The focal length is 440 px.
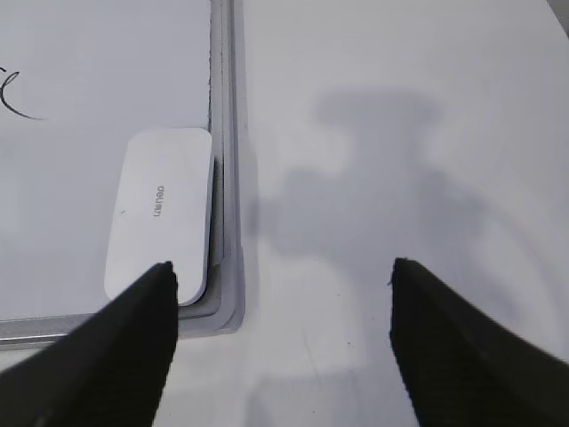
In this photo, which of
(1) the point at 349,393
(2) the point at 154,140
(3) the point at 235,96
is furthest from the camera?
(3) the point at 235,96

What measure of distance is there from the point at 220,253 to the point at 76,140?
0.17 meters

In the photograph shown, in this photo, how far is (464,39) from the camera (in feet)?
1.33

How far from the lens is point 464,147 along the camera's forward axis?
350 millimetres

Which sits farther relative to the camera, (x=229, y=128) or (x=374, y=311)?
(x=229, y=128)

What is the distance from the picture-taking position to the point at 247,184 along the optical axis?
342mm

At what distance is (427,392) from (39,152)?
362mm

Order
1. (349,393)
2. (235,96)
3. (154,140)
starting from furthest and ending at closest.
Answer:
(235,96)
(154,140)
(349,393)

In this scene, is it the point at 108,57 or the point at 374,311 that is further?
the point at 108,57

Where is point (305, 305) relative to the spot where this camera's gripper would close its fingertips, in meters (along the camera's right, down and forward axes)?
(0.014, 0.048, 0.176)

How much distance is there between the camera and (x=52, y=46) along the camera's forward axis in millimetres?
421

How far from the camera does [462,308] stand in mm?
92

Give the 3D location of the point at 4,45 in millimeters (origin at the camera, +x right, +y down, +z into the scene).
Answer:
(-272, -146, 424)

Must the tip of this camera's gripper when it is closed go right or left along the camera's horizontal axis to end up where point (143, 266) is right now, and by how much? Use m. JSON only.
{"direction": "left", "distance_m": 0.088}

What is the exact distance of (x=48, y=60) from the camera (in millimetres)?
412

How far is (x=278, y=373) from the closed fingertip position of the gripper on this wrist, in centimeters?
17.9

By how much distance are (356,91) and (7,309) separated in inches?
12.35

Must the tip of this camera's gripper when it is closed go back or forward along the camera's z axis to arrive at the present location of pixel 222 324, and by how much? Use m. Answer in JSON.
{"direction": "forward", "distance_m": 0.157}

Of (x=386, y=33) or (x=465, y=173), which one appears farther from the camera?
(x=386, y=33)

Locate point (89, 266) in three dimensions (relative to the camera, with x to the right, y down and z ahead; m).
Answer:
(-0.140, 0.049, 0.313)

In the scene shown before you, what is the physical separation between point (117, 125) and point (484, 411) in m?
0.36

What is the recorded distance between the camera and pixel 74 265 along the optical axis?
31.4cm

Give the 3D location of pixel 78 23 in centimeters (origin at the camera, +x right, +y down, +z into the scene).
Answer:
(-20.5, -17.1, 43.5)

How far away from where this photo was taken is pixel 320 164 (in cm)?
34.8

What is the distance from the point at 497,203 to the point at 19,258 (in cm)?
35.2

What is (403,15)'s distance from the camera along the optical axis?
0.42 metres

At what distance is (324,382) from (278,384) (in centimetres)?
2.8
